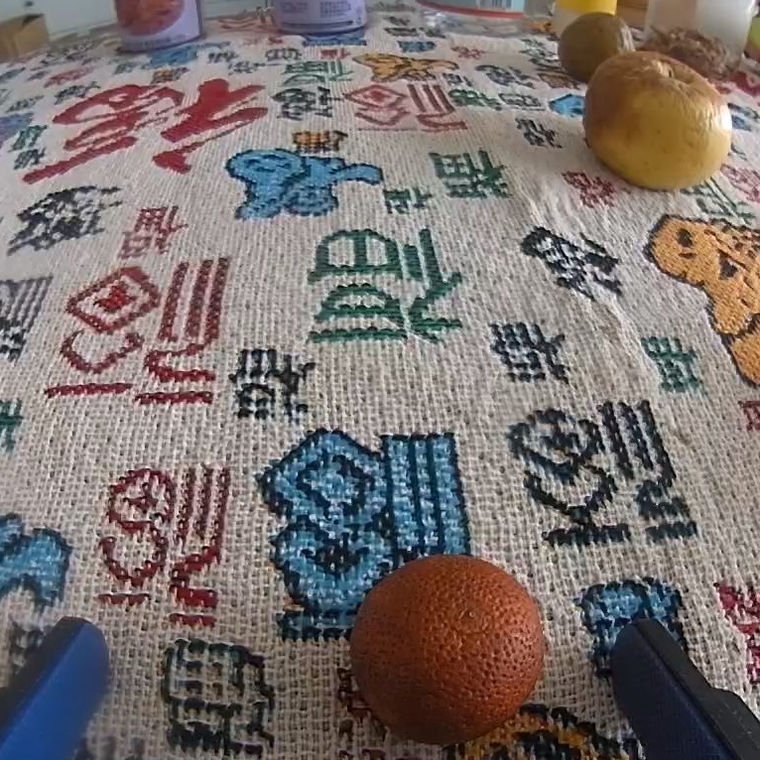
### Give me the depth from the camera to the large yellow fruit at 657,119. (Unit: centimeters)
18.5 centimeters

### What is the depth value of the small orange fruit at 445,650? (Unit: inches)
3.4 inches

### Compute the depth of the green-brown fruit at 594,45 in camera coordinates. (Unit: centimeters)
27.2 centimeters

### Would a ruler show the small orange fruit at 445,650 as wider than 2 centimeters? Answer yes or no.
yes

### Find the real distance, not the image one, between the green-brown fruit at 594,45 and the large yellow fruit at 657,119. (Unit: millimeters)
139 millimeters

